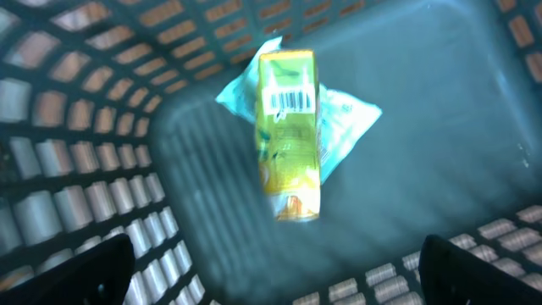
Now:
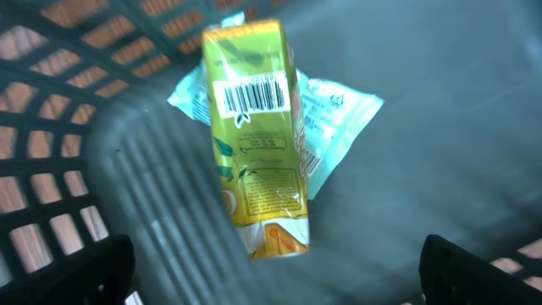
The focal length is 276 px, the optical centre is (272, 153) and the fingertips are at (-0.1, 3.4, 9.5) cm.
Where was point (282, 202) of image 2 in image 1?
[302, 178]
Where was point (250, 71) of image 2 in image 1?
[289, 82]
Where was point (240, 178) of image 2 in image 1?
[273, 159]
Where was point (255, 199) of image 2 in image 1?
[283, 175]
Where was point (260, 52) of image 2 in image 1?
[297, 69]
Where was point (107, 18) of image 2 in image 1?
[190, 39]
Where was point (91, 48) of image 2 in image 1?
[173, 58]
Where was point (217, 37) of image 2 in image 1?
[268, 58]
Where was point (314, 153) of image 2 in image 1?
[326, 148]
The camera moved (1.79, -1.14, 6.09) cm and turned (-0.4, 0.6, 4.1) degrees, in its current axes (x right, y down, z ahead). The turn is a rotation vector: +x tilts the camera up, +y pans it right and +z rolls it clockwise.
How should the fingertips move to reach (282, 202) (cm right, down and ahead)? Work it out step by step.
Same point in image 1: (302, 178)
Lens distortion: small
With the camera's turn undone = (302, 178) rotated by (0.4, -0.6, -4.1) degrees = (301, 174)
Disparity in y = 174 - 202 = -28 px
Pixels from centre = 174 - 153 = 21 px
Depth = (focal length · move down - pixels from centre · move ahead) / disparity = (276 · (-1.14) - 21 · 6.09) / (-28) = (-314.64 - 127.89) / (-28) = -442.53 / (-28) = 15.8 cm
Right of the camera = (x - centre x) · depth / focal length = (282 - 272) · 15.8 / 276 = 0.6 cm
Down from the camera = (y - centre y) · depth / focal length = (202 - 153) · 15.8 / 276 = 2.8 cm
From the fingertips = (right, down, depth) - fingertips = (0.6, 2.8, 15.8) - (-0.1, 3.4, 9.5) = (0.7, -0.6, 6.3) cm
Between the fingers? no
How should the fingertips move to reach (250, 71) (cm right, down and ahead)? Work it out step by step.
Same point in image 1: (289, 82)
Lens distortion: small
With the camera's turn undone = (289, 82) rotated by (0.4, -0.6, -4.1) degrees = (281, 79)
Disparity in x = 281 - 250 = 31 px
Pixels from centre = 281 - 272 = 9 px
Depth = (focal length · move right - pixels from centre · move ahead) / disparity = (276 · 1.79 - 9 · 6.09) / 31 = (494.04 - 54.81) / 31 = 439.23 / 31 = 14.2 cm
Right of the camera = (x - centre x) · depth / focal length = (250 - 272) · 14.2 / 276 = -1.1 cm
Down from the camera = (y - centre y) · depth / focal length = (71 - 153) · 14.2 / 276 = -4.2 cm
From the fingertips = (right, down, depth) - fingertips = (-1.1, -4.2, 14.2) - (-0.1, 3.4, 9.5) = (-1.0, -7.6, 4.7) cm
Between the fingers? no
